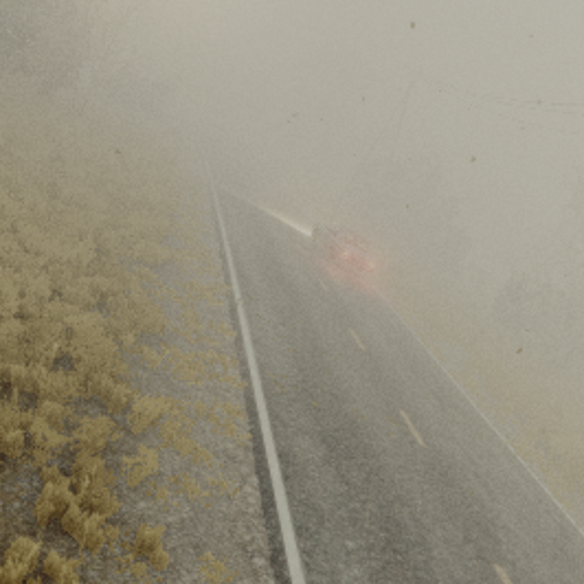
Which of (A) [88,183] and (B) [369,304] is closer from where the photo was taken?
(A) [88,183]

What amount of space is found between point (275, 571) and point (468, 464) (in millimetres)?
7342

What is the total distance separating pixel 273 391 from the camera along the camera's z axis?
13011mm

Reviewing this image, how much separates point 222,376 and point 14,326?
4.07 meters

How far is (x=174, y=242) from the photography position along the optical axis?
809 inches

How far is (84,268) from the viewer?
545 inches

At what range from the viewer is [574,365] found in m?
33.6

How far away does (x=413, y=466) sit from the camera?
1283 cm

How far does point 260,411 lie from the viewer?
11.9 metres

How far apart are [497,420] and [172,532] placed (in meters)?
14.1

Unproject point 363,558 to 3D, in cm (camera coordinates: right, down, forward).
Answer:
(88, 342, 912)

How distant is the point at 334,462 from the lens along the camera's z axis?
11.4 metres

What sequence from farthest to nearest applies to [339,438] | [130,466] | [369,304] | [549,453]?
1. [369,304]
2. [549,453]
3. [339,438]
4. [130,466]

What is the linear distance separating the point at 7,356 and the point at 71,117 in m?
24.0

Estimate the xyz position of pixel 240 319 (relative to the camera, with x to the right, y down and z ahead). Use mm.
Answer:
(-1242, 639, 16252)

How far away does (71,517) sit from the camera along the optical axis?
277 inches

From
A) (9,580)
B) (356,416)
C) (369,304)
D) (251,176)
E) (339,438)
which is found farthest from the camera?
(251,176)

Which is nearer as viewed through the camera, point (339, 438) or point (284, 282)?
point (339, 438)

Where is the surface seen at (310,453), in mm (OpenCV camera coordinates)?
(263, 2580, 11296)

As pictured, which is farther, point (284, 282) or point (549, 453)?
point (284, 282)

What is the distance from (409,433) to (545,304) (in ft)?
83.4
